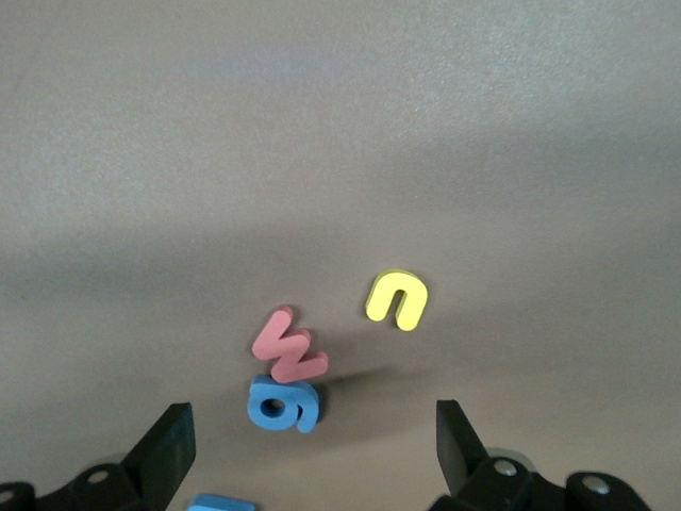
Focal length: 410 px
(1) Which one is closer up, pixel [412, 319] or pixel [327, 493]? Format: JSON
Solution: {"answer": "pixel [412, 319]"}
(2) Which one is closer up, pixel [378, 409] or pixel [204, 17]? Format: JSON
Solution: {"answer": "pixel [204, 17]"}
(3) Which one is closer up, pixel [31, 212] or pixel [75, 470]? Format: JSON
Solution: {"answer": "pixel [31, 212]"}
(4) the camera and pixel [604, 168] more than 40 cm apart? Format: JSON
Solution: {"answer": false}
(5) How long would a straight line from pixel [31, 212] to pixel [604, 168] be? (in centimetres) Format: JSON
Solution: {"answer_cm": 24.8}
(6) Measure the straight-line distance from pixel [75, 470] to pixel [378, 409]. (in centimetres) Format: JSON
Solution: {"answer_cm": 15.5}
